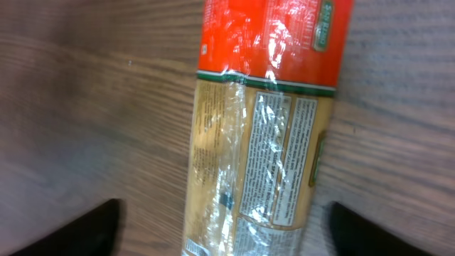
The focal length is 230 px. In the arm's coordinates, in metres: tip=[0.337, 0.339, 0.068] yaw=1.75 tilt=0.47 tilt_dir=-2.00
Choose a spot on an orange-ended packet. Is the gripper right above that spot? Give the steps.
Orange-ended packet: pixel (259, 142)
Spot straight below the gripper: (253, 177)
Error right in the image ≈ 0.004 m
Error up in the image ≈ 0.021 m
Image right, in the arm's axes = (cos(yaw), sin(yaw)) = (cos(1.75), sin(1.75)) = (-0.178, 0.984)
Image up, in the arm's axes = (-sin(yaw), cos(yaw)) = (-0.984, -0.178)
Move = error right × image right + error up × image up = 0.004 × (-0.178, 0.984) + 0.021 × (-0.984, -0.178) = (-0.021, 0.000) m
Target = tip + move = (0.337, 0.339) + (-0.021, 0.000) = (0.316, 0.339) m
Distance to move = √((-0.021)² + 0.000²) = 0.021 m
Lined up (within 0.02 m)? 0.021 ≥ 0.02, so no
